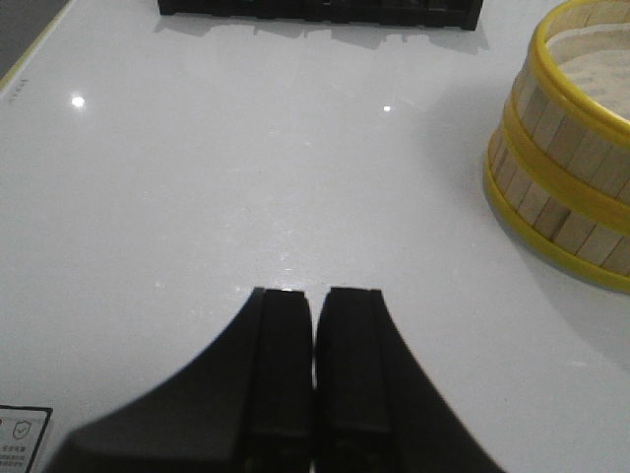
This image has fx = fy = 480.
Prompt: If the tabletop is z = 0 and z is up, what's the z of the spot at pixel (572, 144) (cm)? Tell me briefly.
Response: The spot at pixel (572, 144) is 9.8 cm above the tabletop.

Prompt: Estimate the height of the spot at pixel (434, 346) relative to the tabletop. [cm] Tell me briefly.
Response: The spot at pixel (434, 346) is 0.0 cm above the tabletop.

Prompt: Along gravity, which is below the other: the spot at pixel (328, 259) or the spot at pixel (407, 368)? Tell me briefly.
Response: The one that's lower is the spot at pixel (328, 259).

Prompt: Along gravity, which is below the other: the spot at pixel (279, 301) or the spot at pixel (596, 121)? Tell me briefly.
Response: The one that's lower is the spot at pixel (596, 121).

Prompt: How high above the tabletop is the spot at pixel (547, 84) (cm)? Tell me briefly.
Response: Relative to the tabletop, the height of the spot at pixel (547, 84) is 12.0 cm.

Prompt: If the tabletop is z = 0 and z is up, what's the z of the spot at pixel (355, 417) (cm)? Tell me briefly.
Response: The spot at pixel (355, 417) is 22.9 cm above the tabletop.

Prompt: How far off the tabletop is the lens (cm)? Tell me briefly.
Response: The camera is 30.4 cm above the tabletop.

